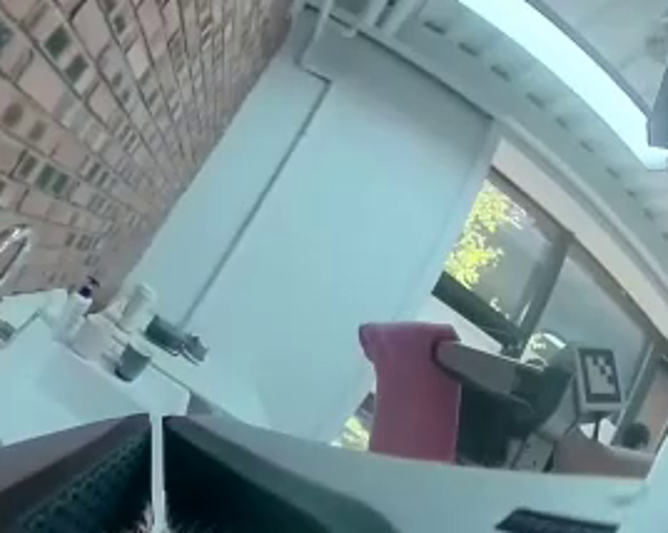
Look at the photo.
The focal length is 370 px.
[request] What's the front-to-back distance from the spot at (48, 123) to the spot at (382, 120), relative to the camera? Round it.
[reply] 6 feet
[request] Is it the case that the spot at (377, 260) is closer to the camera than the spot at (205, 357)?
[reply] no
[request] Can you measure the spot at (377, 260) to the spot at (48, 123)? Round it.
[reply] 6 feet
[request] In terms of depth, which comes first from the camera: the spot at (487, 337) or the spot at (447, 195)?
[reply] the spot at (447, 195)
